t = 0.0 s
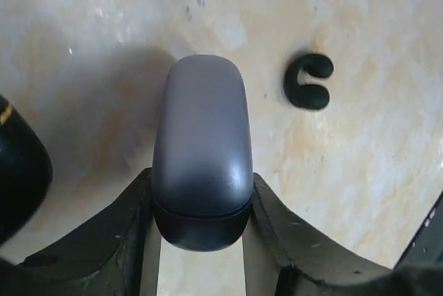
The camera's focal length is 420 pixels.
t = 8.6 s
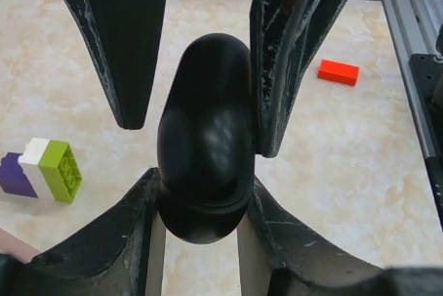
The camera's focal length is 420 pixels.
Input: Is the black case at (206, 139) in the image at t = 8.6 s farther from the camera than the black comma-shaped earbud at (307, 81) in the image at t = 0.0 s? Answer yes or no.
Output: no
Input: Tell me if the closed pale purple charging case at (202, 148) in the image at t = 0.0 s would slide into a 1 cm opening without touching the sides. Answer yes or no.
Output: no
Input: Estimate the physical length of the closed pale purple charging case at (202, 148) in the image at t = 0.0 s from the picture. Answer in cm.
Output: 5.7
